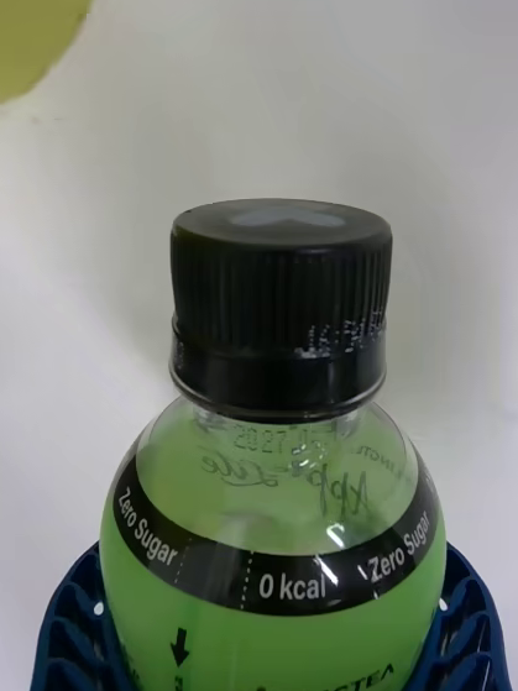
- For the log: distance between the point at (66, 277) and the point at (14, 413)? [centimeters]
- Straight line: 8.5 cm.
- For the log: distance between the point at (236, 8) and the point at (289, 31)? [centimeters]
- Straight line: 1.7 cm.
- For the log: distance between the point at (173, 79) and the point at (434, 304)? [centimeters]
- Straight line: 10.7 cm.
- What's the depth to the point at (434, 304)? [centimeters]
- Estimated at 14.8 cm.
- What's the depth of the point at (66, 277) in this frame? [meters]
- The depth is 0.197 m.
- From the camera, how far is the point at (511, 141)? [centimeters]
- Around 12.7 cm.
